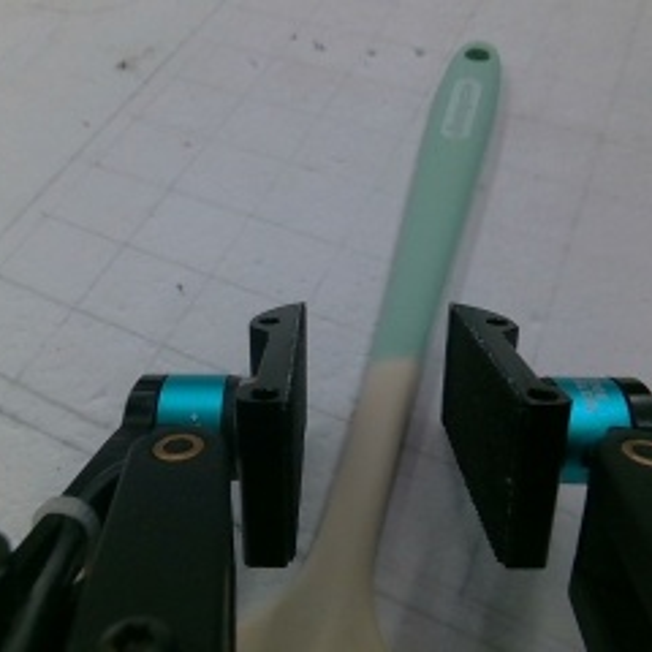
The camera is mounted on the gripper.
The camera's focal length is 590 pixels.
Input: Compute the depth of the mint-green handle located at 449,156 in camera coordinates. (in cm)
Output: Looks like 14.8 cm.
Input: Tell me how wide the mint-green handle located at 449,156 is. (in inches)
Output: About 0.6 in.
